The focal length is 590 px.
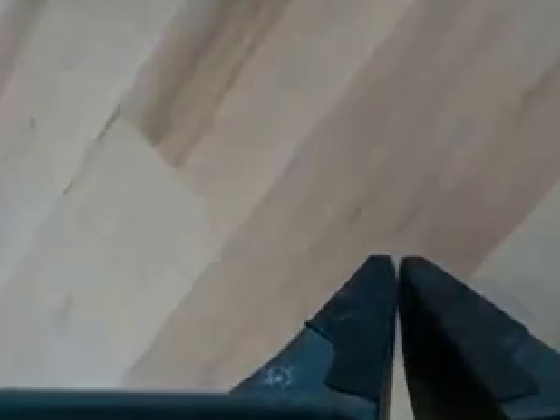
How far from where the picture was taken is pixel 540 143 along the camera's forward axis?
9.6 cm

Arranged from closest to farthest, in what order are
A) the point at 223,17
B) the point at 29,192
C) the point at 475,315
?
the point at 475,315
the point at 223,17
the point at 29,192

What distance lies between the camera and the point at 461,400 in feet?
0.209

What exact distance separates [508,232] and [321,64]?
4.8 cm

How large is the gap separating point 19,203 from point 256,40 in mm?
77

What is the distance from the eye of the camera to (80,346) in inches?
5.89

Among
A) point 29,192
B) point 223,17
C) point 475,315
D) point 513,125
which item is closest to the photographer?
point 475,315

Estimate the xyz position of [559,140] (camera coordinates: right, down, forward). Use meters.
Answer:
(0.047, -0.012, 0.095)

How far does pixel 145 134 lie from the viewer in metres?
0.136

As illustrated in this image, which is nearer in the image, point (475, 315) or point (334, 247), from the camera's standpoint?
point (475, 315)

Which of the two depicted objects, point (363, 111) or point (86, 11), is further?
point (86, 11)

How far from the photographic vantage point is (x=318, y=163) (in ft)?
0.386

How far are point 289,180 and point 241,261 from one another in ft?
0.068

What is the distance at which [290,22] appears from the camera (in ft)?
0.386

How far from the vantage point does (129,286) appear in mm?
142

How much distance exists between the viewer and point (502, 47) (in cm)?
10.0

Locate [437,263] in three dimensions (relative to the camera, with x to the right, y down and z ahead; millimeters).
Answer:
(30, 10, 108)

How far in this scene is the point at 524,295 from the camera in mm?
102

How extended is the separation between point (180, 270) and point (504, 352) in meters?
0.083

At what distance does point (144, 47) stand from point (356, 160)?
56 millimetres

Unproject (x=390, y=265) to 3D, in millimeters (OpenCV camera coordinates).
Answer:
(19, 10, 101)
